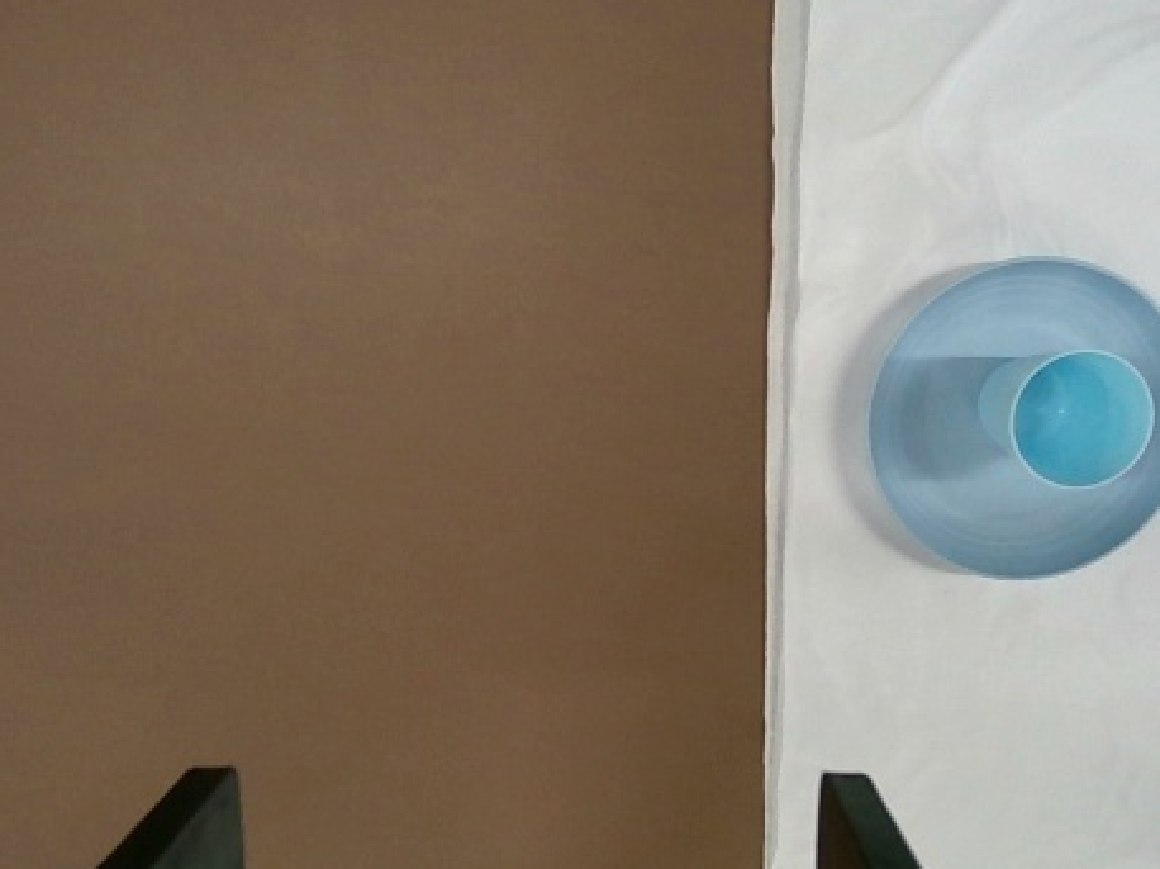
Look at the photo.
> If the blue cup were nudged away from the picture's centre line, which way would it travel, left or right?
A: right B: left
A
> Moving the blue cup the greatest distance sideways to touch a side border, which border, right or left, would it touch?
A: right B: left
B
